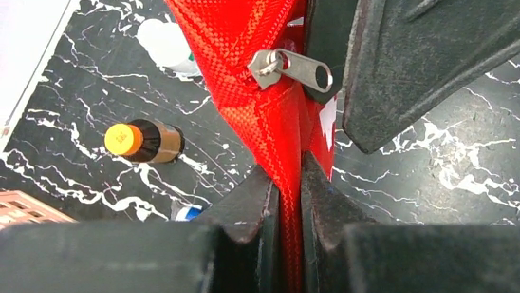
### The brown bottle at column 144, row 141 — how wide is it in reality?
Just about 4.2 cm.

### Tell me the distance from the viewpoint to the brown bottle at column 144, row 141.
Depth: 35.5 cm.

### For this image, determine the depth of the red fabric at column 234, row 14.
That's 9.3 cm.

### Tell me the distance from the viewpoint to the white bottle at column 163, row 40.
It's 35.0 cm away.

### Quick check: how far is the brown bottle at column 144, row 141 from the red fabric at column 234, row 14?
About 29.7 cm, straight-line.

